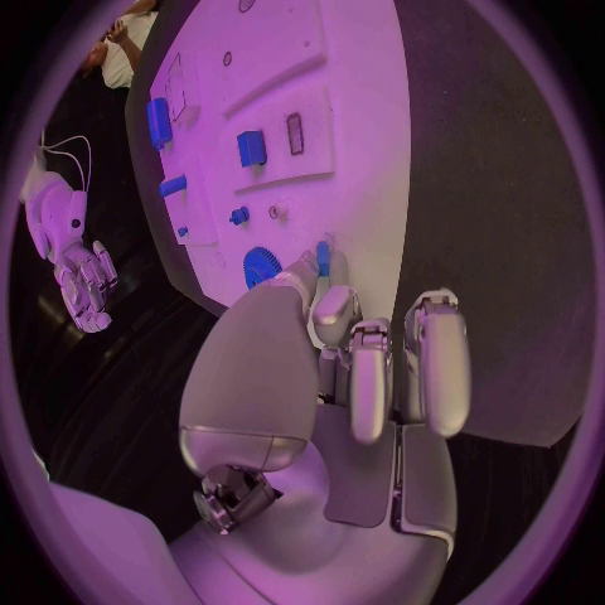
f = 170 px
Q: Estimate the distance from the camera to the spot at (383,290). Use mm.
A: about 145 mm
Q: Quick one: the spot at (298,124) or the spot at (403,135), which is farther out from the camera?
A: the spot at (298,124)
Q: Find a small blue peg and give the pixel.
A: (323,259)
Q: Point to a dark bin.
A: not found
